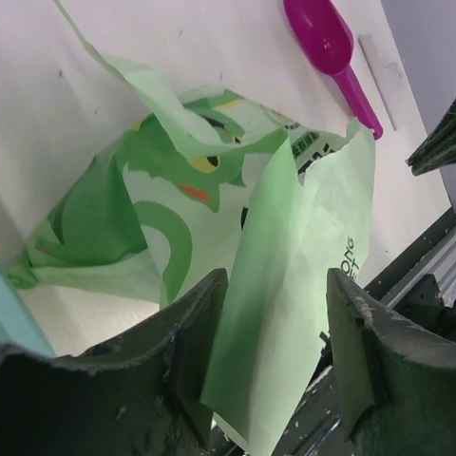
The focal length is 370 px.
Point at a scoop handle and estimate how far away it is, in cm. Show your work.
Pixel: (346, 80)
Edges: (341, 71), (378, 138)
Size in pixels = √((378 - 341)² + (138 - 71)²) = 77 px
Physical size ≈ 10.5 cm
Depth = focal length × physical size / size in pixels = 370 × 10.5 / 77 = 50.5 cm
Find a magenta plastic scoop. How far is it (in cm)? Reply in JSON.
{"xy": [325, 37], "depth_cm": 45.7}
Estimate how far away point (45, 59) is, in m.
0.296
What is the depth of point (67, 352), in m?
0.283
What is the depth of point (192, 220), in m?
0.200
